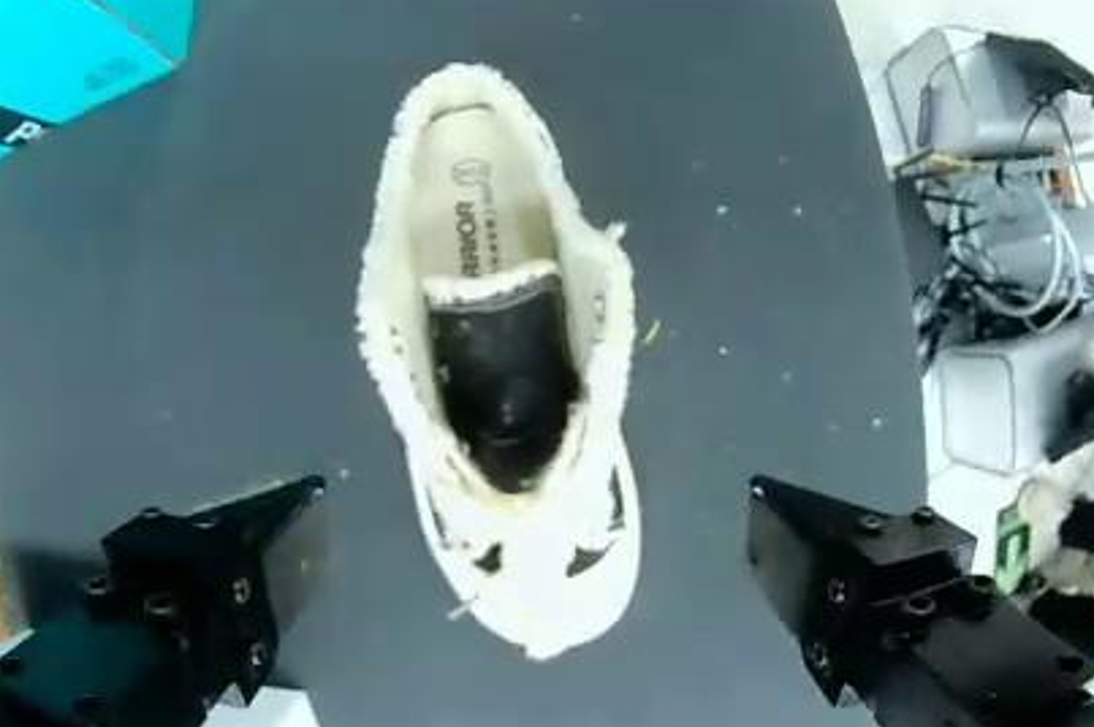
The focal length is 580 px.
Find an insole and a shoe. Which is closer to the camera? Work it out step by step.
Insole: at (479, 212), depth: about 25.3 cm
Shoe: at (492, 299), depth: about 19.9 cm
Depths: 19.9 < 25.3
Closer: shoe
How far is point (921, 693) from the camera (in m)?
0.04
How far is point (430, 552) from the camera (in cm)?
26.9
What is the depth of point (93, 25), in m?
0.22
